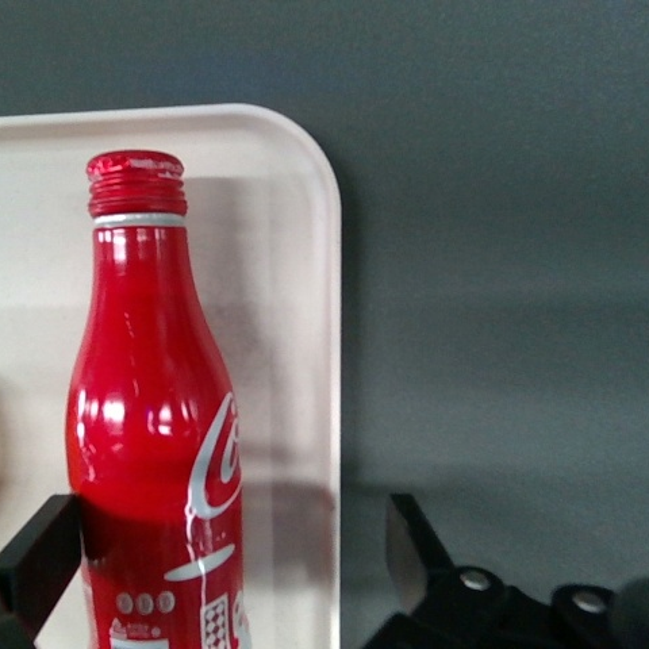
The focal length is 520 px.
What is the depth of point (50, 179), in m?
0.19
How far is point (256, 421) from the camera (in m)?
0.19
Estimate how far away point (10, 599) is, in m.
0.10
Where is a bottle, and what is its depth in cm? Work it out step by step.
Position in the image: (150, 426)
Edge pixels: (68, 406), (234, 396)
Span in pixels = √((234 − 68)² + (406 − 396)²) = 166 px
Physical span ≈ 4.5 cm
Depth = focal length × physical span ÷ span in pixels = 520 × 4.5 ÷ 166 = 14.1 cm
